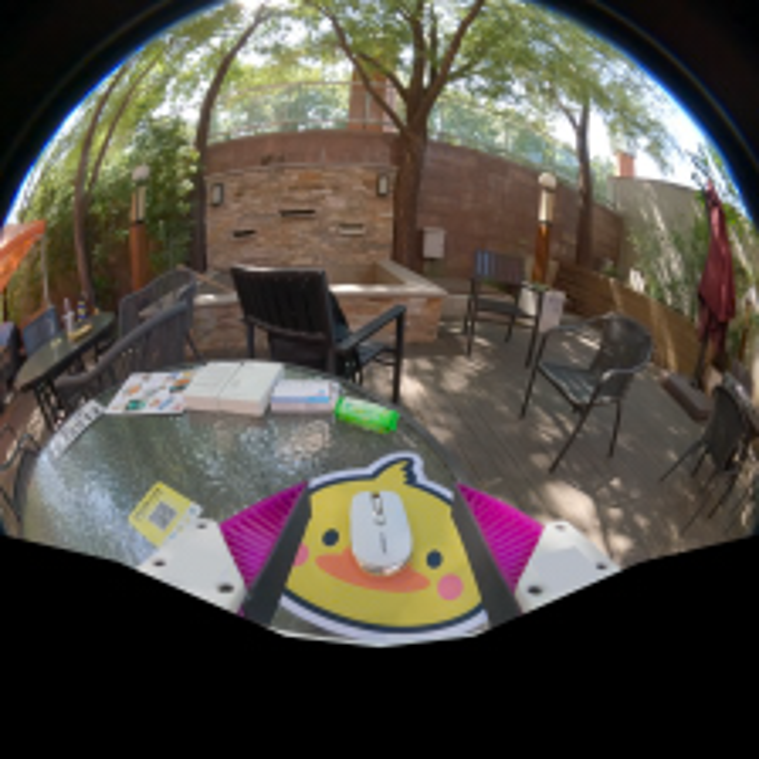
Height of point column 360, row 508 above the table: 1.8 cm
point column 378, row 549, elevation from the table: 2.5 cm
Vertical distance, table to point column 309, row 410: 0.0 cm
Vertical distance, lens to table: 27.3 cm
